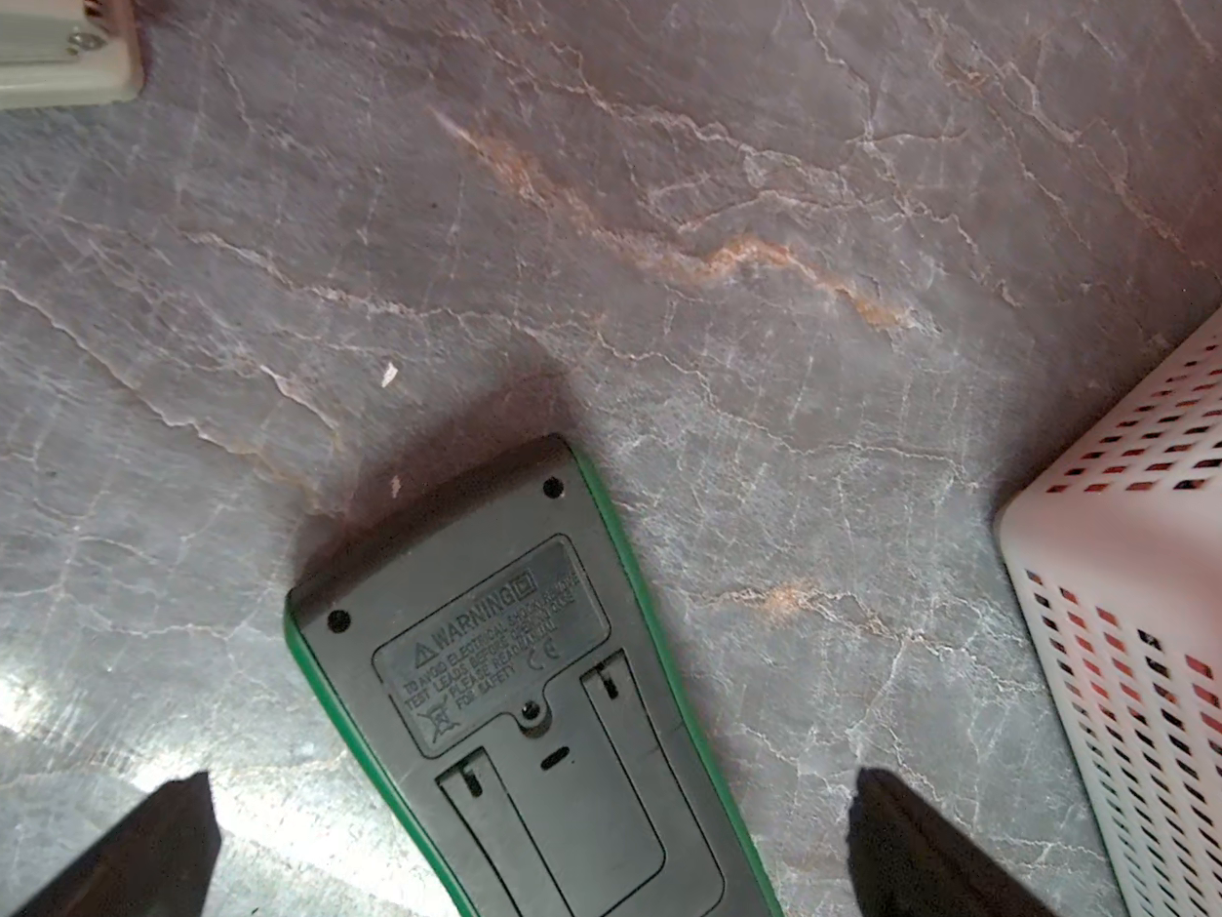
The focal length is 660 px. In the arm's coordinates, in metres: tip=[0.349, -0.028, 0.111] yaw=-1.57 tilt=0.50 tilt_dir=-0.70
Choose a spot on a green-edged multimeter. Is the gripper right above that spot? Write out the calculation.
Green-edged multimeter: pixel (478, 640)
Where the gripper would land: (431, 626)
Offset right in the picture ≈ 0.012 m
Offset up in the picture ≈ -0.005 m
Picture right, in the arm's axes = (cos(yaw), sin(yaw)) = (cos(-1.57), sin(-1.57)) = (0.001, -1.000)
Picture up, in the arm's axes = (-sin(yaw), cos(yaw)) = (1.000, 0.001)
Move = offset right × picture right + offset up × picture up = 0.012 × (0.001, -1.000) + (-0.005) × (1.000, 0.001) = (-0.005, -0.012) m
New position = tip + move = (0.349, -0.028) + (-0.005, -0.012) = (0.344, -0.040) m
Length of the move = √((-0.005)² + (-0.012)²) = 0.013 m
Lined up (within 0.02 m)? 0.013 < 0.02, so yes
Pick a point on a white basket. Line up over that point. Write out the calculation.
White basket: pixel (1180, 542)
Where the gripper would land: (431, 626)
Offset right in the picture ≈ 0.208 m
Offset up in the picture ≈ 0.012 m
Picture right, in the arm's axes = (cos(yaw), sin(yaw)) = (cos(-1.57), sin(-1.57)) = (0.001, -1.000)
Picture up, in the arm's axes = (-sin(yaw), cos(yaw)) = (1.000, 0.001)
Move = offset right × picture right + offset up × picture up = 0.208 × (0.001, -1.000) + 0.012 × (1.000, 0.001) = (0.012, -0.208) m
New position = tip + move = (0.349, -0.028) + (0.012, -0.208) = (0.361, -0.236) m
Length of the move = √(0.012² + (-0.208)²) = 0.208 m
Lined up already (within 0.02 m)? 0.208 ≥ 0.02, so no
